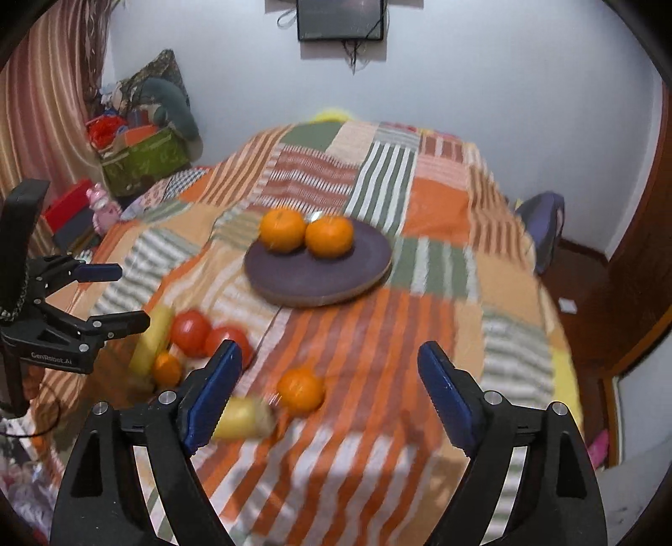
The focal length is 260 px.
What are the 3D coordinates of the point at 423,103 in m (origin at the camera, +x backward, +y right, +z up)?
(-0.971, 0.454, 0.830)

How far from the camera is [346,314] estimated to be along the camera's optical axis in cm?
26.5

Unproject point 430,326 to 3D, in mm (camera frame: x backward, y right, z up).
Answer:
(-246, 103, -48)

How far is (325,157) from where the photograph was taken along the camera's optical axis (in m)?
0.495

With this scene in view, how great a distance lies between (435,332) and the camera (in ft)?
0.786

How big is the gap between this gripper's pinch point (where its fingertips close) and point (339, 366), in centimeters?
10.7

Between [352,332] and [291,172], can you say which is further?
[291,172]

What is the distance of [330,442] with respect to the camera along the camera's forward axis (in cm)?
16.8

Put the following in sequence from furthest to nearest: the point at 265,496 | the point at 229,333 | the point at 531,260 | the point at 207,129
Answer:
1. the point at 207,129
2. the point at 531,260
3. the point at 229,333
4. the point at 265,496

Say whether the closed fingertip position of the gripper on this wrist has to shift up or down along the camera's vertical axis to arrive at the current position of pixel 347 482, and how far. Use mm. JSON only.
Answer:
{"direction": "down", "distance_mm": 109}

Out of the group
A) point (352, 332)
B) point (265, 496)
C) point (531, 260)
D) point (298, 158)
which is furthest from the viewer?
point (298, 158)

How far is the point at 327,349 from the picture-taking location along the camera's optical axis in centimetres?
23.9

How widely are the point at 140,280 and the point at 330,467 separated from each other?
0.362 m

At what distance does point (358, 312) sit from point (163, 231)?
36.0 cm

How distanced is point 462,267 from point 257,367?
276mm

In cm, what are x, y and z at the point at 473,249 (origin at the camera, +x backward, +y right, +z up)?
(-34.5, 21.8, 4.3)

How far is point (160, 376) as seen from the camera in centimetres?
19.4

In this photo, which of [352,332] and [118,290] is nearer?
[352,332]

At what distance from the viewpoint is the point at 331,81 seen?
3.264 ft

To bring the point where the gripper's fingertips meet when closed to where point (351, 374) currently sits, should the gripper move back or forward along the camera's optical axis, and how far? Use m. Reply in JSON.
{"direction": "forward", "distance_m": 0.091}

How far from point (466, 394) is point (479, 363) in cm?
18.3

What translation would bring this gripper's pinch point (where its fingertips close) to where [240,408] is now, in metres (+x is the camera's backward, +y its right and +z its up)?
(-0.039, -0.067, -0.060)

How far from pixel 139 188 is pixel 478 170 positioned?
1.595 metres

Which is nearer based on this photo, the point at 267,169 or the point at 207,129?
the point at 267,169

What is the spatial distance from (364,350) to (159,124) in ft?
5.472

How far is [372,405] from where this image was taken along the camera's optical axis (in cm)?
19.5

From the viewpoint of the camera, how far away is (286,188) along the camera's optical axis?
0.462 metres
